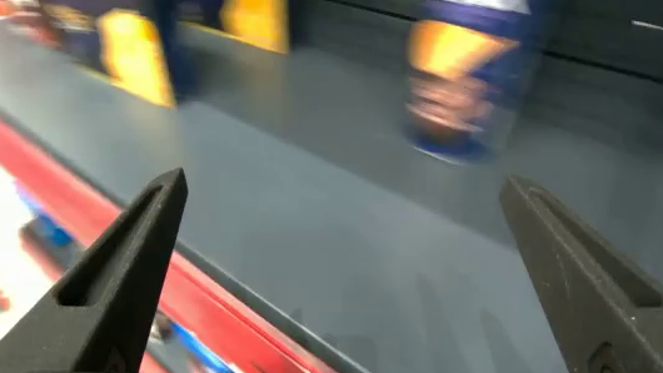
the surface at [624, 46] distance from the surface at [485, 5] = 0.13 m
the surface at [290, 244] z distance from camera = 0.25 m
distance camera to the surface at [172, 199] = 0.11 m
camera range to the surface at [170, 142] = 0.32 m
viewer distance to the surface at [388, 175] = 0.30 m
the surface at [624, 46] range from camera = 0.29 m
